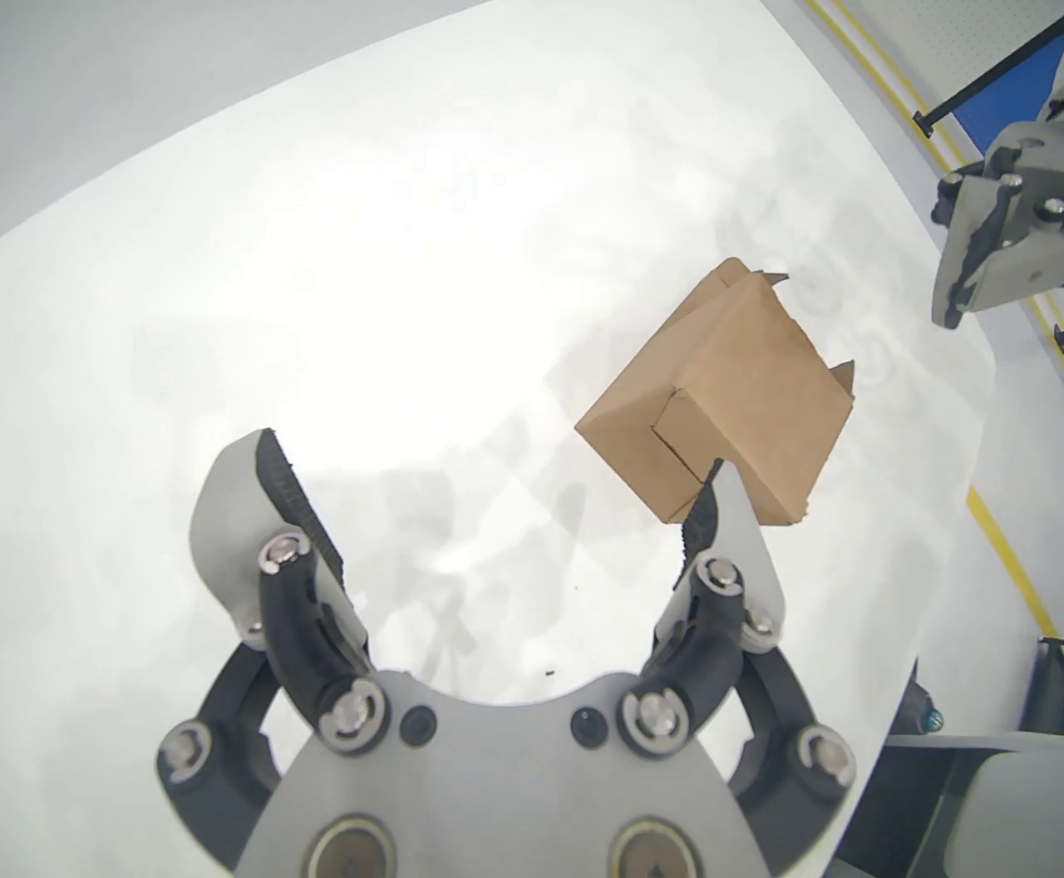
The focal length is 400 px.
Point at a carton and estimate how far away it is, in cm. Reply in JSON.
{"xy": [731, 409], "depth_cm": 15.5}
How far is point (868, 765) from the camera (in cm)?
27.1
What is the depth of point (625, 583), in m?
0.22
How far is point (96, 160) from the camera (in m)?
0.16
